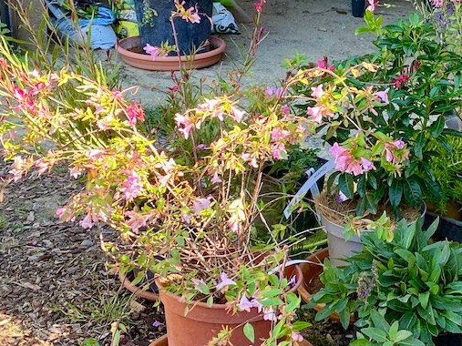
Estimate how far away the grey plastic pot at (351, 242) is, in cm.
228.5
